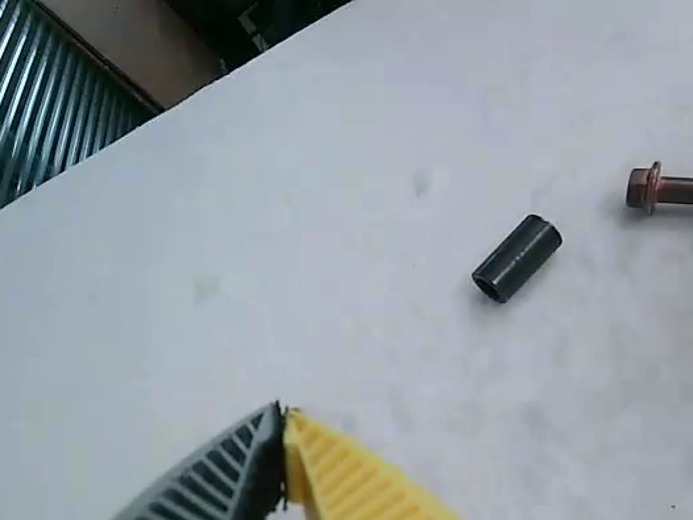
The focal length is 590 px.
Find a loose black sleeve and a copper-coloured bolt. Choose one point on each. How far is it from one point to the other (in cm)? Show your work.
Loose black sleeve: pixel (518, 257), depth ≈ 25.0 cm
Copper-coloured bolt: pixel (668, 191), depth ≈ 23.9 cm
Offset in the image plane ≈ 6.2 cm
Depth offset = 25.0 - 23.9 = 1.1 cm
Total distance = √(offset in the image plane² + depth offset²) = √(6.2² + 1.1²) = 6.3 cm
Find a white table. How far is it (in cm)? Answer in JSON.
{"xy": [161, 236], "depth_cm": 44.1}
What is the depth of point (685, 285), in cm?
22.8
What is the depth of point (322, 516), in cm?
10.2
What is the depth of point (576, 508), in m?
0.20
